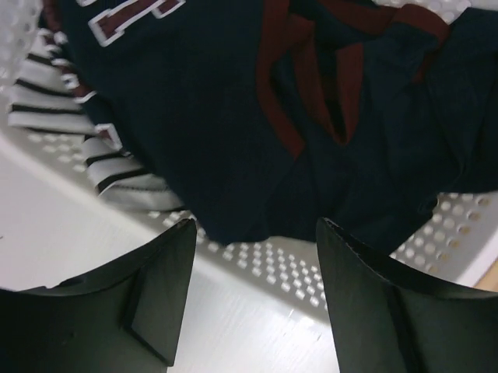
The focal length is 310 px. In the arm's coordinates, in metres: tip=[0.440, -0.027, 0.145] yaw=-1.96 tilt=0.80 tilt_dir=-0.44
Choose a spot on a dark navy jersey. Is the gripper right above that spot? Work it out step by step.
Dark navy jersey: pixel (282, 114)
Going straight down, the gripper lands at: (252, 212)
Offset right in the picture ≈ 0.022 m
Offset up in the picture ≈ 0.065 m
Picture right, in the arm's axes = (cos(yaw), sin(yaw)) = (cos(-1.96), sin(-1.96)) = (-0.379, -0.925)
Picture up, in the arm's axes = (-sin(yaw), cos(yaw)) = (0.925, -0.379)
Move = offset right * picture right + offset up * picture up = 0.022 * (-0.379, -0.925) + 0.065 * (0.925, -0.379) = (0.052, -0.045) m
Target = tip + move = (0.440, -0.027) + (0.052, -0.045) = (0.492, -0.072) m
Length of the move = sqrt(0.052^2 + (-0.045)^2) = 0.069 m
Lined up (within 0.02 m)? 0.069 >= 0.02, so no
